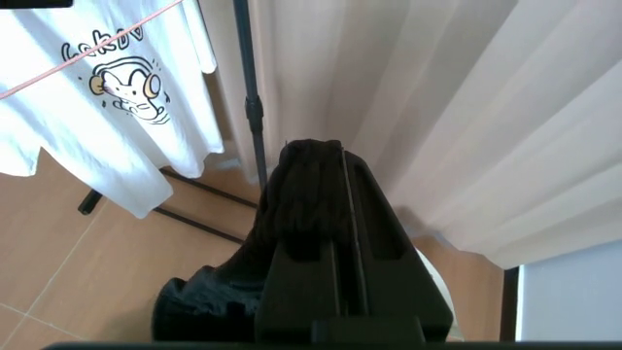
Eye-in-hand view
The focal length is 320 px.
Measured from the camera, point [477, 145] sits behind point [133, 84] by 10 cm.
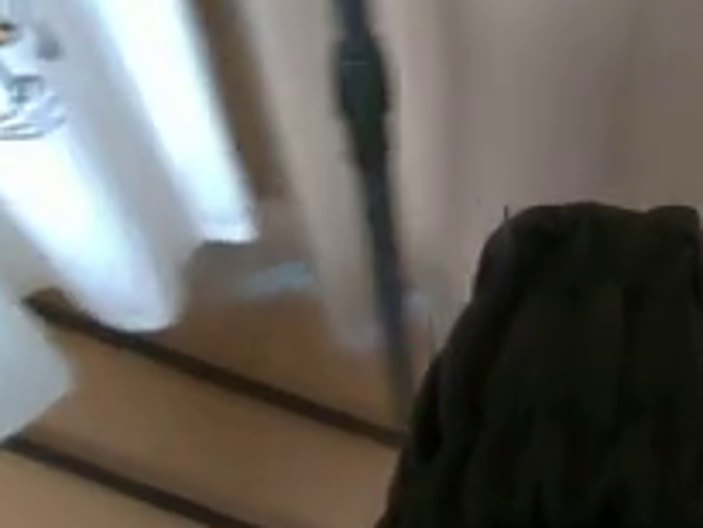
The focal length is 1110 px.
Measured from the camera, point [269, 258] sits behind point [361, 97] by 82 cm.
